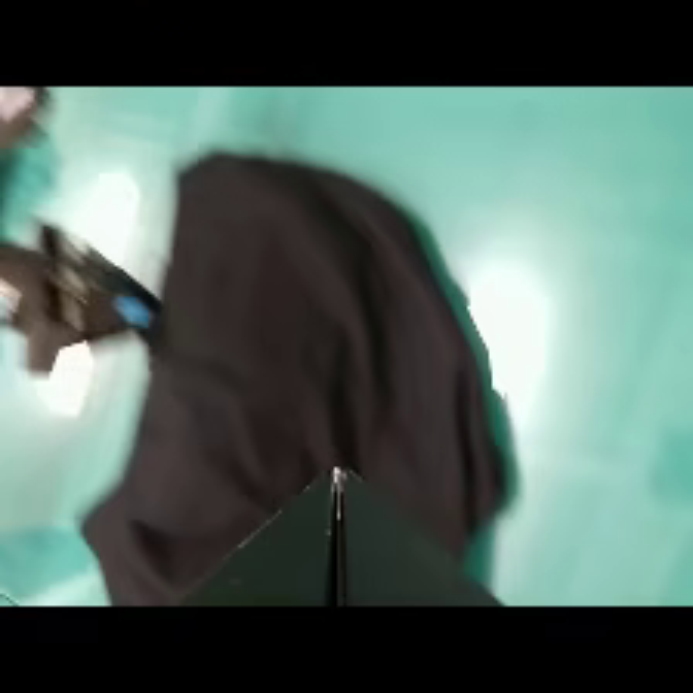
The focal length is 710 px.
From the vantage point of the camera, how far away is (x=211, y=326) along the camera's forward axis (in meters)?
0.503

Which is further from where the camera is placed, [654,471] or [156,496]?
[156,496]

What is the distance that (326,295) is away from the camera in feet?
1.508

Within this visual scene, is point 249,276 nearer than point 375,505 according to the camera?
No

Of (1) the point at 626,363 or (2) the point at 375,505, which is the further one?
(1) the point at 626,363

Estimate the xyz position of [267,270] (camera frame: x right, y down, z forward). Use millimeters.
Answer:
(-23, -78, 482)

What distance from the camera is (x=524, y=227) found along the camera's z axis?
40.7 cm

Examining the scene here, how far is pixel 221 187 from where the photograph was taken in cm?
50.4

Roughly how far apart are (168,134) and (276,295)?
178 millimetres

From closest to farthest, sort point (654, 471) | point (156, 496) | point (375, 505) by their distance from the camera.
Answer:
point (375, 505), point (654, 471), point (156, 496)

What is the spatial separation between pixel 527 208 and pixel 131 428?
0.336 meters

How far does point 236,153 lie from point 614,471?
0.332m

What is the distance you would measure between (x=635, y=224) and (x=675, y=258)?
0.089 ft

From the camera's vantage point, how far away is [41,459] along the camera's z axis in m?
0.624

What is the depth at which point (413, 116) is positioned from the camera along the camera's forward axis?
446 millimetres

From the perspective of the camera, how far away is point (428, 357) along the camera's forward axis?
426 millimetres

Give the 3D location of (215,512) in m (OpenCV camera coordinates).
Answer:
(-0.059, 0.088, 0.490)

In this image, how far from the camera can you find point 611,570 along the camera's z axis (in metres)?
0.380

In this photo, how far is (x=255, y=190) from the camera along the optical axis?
0.489 meters

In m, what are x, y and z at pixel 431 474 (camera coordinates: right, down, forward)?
(0.078, 0.054, 0.424)

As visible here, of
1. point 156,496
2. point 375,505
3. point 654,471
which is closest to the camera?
point 375,505

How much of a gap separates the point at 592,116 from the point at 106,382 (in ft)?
1.311

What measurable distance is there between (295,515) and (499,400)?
0.299 meters
